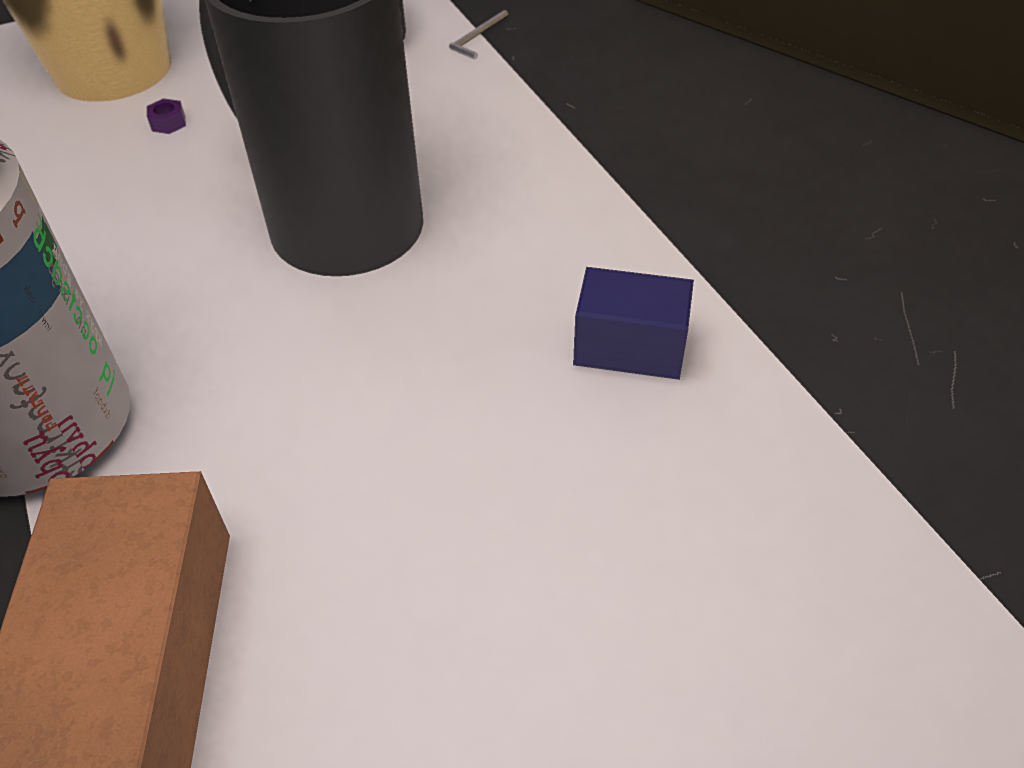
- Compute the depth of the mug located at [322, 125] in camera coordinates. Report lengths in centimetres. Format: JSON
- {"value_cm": 33.5}
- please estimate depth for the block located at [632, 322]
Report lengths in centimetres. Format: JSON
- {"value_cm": 33.0}
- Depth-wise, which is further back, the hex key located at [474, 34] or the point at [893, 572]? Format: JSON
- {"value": "hex key located at [474, 34]"}
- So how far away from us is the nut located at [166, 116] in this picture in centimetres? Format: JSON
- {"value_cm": 45.1}
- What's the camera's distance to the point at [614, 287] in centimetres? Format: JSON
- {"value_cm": 34.0}
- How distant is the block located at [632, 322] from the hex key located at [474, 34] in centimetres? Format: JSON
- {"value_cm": 24.9}
